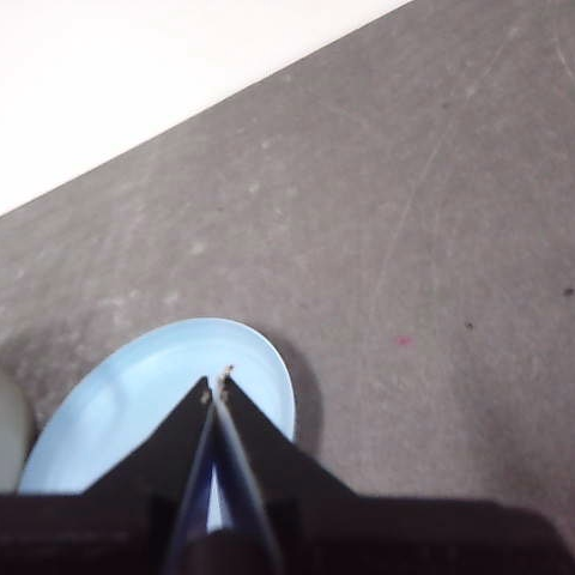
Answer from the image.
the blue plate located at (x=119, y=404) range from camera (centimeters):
41
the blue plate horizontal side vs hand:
left
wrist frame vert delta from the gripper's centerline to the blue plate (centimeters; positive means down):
16
